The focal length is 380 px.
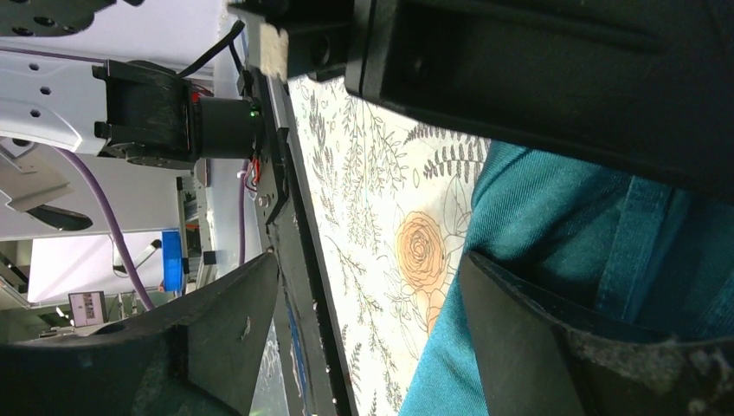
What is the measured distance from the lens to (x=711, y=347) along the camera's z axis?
0.138ft

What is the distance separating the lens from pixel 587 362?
61 mm

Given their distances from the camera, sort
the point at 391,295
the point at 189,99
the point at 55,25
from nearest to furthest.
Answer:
the point at 55,25 → the point at 391,295 → the point at 189,99

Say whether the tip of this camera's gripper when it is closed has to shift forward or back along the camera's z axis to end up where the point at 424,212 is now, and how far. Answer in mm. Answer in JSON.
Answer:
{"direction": "forward", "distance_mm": 29}

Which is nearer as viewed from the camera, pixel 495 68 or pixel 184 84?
pixel 495 68

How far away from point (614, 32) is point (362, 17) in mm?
47

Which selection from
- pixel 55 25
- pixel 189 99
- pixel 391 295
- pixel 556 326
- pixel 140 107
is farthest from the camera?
pixel 189 99

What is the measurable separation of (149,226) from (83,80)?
203.5cm

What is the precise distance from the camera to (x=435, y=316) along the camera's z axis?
0.17m

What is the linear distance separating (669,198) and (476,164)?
0.07 m

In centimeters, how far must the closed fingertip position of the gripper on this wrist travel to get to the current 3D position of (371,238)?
7.4

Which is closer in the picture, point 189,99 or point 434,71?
point 434,71

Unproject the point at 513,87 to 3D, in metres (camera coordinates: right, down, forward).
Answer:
(0.030, -0.026, 0.079)

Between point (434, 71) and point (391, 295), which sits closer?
point (434, 71)

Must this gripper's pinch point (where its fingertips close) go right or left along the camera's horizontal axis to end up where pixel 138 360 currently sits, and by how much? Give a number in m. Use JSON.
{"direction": "left", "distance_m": 0.037}

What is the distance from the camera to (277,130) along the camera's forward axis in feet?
1.20

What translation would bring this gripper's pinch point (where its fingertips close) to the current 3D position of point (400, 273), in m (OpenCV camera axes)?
(0.017, 0.014, 0.049)

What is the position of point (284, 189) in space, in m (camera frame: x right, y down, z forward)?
(-0.080, -0.021, 0.348)

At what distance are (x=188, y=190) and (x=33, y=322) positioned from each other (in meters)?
3.38

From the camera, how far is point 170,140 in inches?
12.78

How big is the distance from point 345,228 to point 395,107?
17.6 centimetres

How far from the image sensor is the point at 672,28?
0.06 metres

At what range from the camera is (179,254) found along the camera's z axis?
206.7 centimetres

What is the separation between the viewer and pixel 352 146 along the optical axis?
0.780ft

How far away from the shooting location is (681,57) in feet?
0.21

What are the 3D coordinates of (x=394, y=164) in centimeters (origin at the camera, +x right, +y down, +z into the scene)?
(1.3, -2.5, 19.9)

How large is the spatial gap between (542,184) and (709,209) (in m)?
0.04
